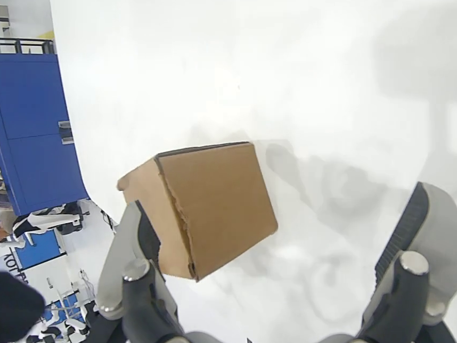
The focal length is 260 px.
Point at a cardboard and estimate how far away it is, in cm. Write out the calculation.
Position in the image: (206, 204)
Opposite edges: (177, 150), (233, 258)
Size in the image = sqrt((233 - 177)^2 + (258 - 150)^2) = 122 px
Real size ≈ 8.4 cm
Depth = focal length * real size / size in the image = 260 * 8.4 / 122 = 17.9 cm
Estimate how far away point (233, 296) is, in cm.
28.6
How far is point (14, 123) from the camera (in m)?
0.921
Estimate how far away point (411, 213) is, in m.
0.090
